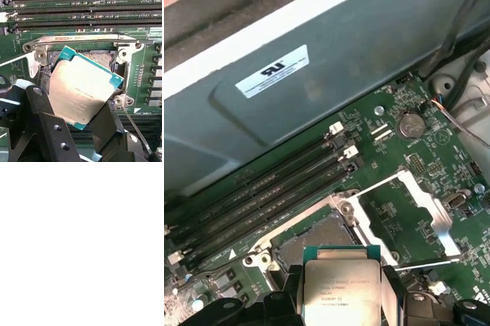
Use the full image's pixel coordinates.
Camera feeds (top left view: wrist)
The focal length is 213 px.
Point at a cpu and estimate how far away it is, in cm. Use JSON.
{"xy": [83, 87], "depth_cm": 14.3}
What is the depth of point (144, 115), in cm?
21.5
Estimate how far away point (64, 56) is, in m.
0.14
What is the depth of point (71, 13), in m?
0.16
